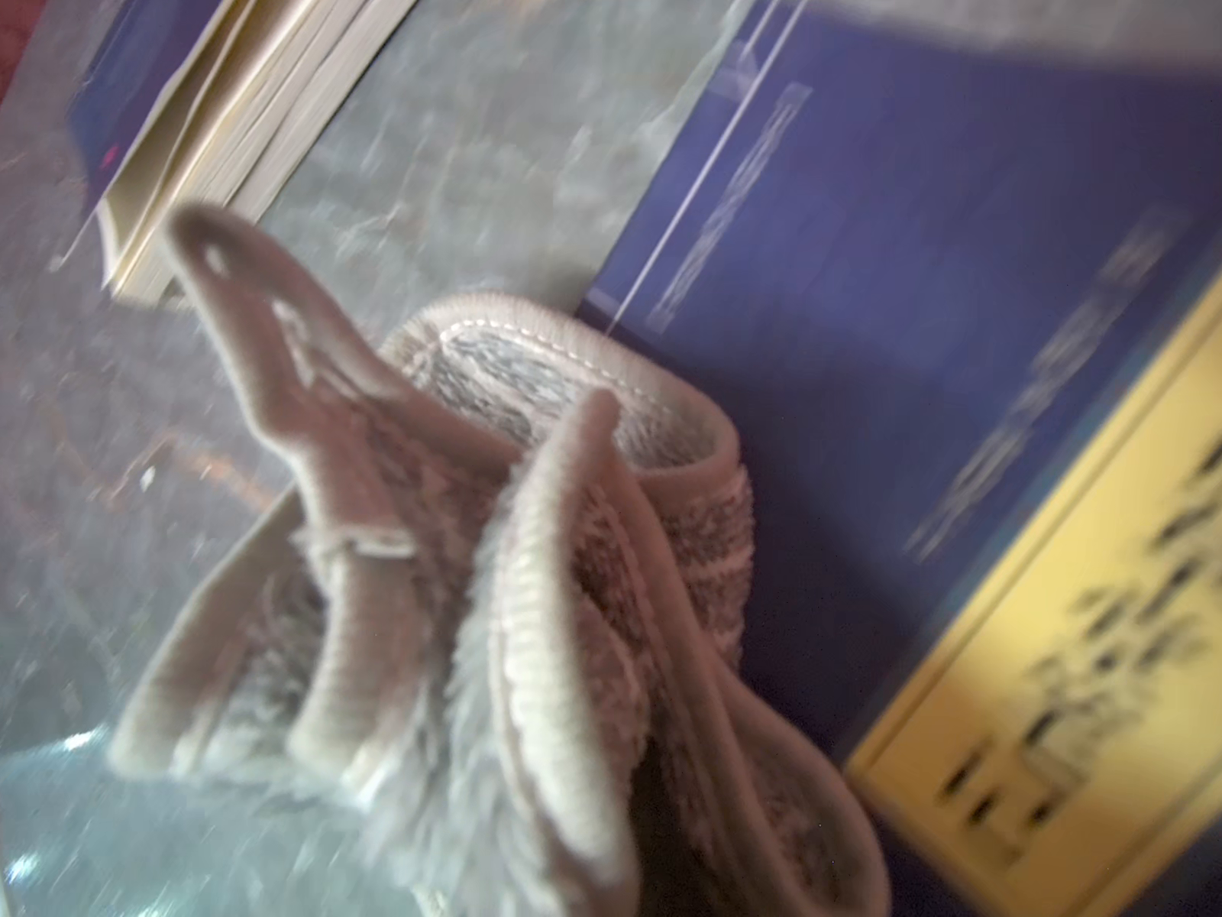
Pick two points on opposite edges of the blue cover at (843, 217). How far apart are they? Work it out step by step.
Real span ≈ 9.7 cm
Endpoints: (702, 98), (1094, 429)
Span in pixels = √((1094 - 702)² + (429 - 98)²) = 513 px
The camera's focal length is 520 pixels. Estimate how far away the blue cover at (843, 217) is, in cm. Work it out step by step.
Depth = focal length · real span / span in pixels = 520 · 9.7 / 513 = 9.8 cm
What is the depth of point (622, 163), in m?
0.130
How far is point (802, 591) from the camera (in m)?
0.092
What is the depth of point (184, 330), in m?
0.209
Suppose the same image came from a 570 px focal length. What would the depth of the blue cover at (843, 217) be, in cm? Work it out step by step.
Depth = focal length · real span / span in pixels = 570 · 9.7 / 513 = 10.8 cm
